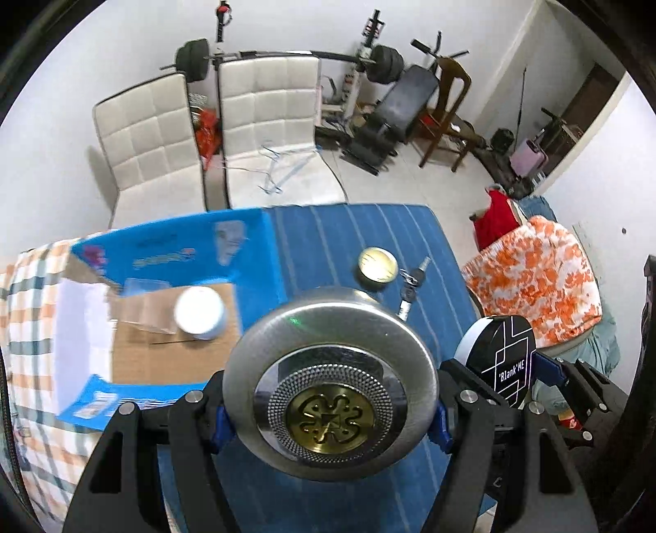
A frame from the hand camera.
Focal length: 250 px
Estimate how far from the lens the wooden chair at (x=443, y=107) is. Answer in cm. 141.4 cm.
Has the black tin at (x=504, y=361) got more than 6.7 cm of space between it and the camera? Yes
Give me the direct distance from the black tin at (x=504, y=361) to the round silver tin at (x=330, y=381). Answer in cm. Roughly 12.1 cm in a straight line.
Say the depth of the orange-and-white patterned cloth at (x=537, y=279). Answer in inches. Approximately 22.6 in.
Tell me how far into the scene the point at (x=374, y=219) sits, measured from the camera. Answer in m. That's 0.480 m.
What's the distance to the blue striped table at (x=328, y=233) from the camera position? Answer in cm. 44.4 cm from the camera.
